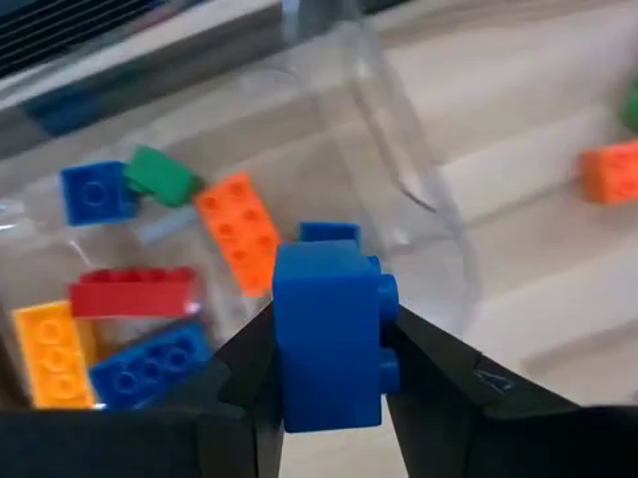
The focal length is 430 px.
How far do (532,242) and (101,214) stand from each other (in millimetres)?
254

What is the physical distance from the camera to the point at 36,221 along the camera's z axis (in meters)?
0.25

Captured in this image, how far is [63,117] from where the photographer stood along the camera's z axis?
24.1 centimetres

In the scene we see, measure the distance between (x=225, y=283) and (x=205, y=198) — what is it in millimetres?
57

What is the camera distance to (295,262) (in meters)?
0.09

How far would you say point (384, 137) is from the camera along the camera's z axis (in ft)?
0.86

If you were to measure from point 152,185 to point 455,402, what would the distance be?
193mm

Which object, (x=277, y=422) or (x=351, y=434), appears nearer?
(x=277, y=422)

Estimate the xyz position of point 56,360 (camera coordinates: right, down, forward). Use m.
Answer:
(-0.148, 0.068, 0.232)

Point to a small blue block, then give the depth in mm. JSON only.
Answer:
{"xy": [328, 329], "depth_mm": 82}

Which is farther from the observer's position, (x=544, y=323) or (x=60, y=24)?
(x=60, y=24)

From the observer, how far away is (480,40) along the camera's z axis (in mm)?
261

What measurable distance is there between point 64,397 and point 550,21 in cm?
35.7

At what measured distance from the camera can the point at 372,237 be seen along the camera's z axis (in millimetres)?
264

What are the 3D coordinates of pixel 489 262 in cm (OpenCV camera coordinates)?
(10.4, 1.4, 26.9)

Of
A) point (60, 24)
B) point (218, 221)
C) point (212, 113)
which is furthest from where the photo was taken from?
point (60, 24)

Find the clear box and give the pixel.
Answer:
(399, 174)

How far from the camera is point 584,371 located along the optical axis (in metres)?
0.28

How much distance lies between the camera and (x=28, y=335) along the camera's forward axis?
0.758 ft
